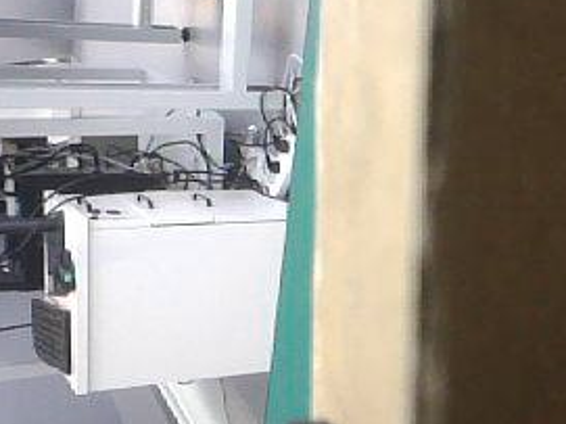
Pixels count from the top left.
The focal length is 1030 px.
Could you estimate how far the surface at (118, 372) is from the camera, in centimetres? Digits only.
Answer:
251.3
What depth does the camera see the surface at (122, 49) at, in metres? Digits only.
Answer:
3.266
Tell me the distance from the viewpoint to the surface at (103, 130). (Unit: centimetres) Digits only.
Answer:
272.8
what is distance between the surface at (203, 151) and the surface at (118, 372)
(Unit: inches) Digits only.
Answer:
25.6
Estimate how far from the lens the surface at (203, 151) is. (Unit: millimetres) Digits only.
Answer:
2802
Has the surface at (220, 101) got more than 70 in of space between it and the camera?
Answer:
yes
